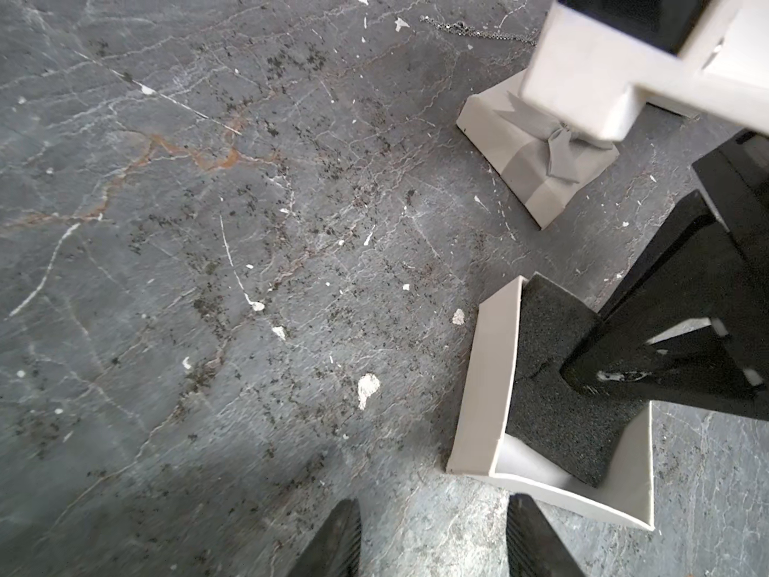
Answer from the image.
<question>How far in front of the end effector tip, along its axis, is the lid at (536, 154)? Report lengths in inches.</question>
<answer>The lid at (536, 154) is 5.7 inches ahead.</answer>
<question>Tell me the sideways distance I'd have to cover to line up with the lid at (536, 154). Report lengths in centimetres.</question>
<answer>Approximately 5.3 centimetres to the right.</answer>
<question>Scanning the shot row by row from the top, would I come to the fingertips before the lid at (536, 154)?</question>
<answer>No.</answer>
